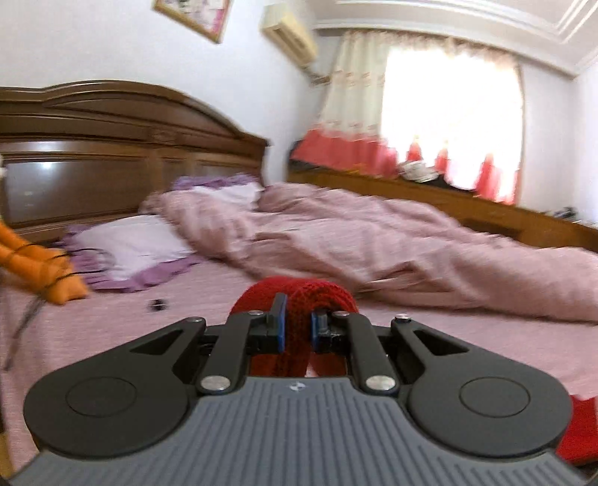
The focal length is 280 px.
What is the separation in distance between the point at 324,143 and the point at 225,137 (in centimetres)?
119.2

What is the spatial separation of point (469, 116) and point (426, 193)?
3.181ft

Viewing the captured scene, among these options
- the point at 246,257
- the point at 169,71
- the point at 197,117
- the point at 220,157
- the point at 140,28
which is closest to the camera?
the point at 246,257

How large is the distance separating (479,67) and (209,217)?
2897 millimetres

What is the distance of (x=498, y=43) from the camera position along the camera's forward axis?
177.9cm

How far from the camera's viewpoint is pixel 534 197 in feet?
6.704

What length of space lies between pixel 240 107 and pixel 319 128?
1.007 meters

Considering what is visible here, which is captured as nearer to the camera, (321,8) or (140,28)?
(140,28)

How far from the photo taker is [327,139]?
2.585 m

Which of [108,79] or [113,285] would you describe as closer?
[113,285]

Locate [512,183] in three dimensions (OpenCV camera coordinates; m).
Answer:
(2.085, -0.501, 2.108)

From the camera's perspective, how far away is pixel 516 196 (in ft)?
6.938

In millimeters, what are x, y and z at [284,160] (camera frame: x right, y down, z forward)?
(-137, -709, 2586)

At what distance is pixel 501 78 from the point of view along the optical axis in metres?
1.924

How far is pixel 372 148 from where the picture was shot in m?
2.537

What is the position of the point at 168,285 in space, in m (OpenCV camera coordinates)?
(-0.315, 0.122, 0.616)

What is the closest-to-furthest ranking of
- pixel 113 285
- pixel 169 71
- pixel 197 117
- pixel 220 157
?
pixel 113 285, pixel 169 71, pixel 197 117, pixel 220 157

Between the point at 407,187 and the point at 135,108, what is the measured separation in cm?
209.8

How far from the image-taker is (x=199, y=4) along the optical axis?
1.123 metres

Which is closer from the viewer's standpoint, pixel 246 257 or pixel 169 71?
pixel 246 257

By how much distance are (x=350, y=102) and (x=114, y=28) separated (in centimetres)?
225.3

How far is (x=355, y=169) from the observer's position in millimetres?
2580

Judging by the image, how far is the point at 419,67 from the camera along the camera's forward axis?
226.6 centimetres
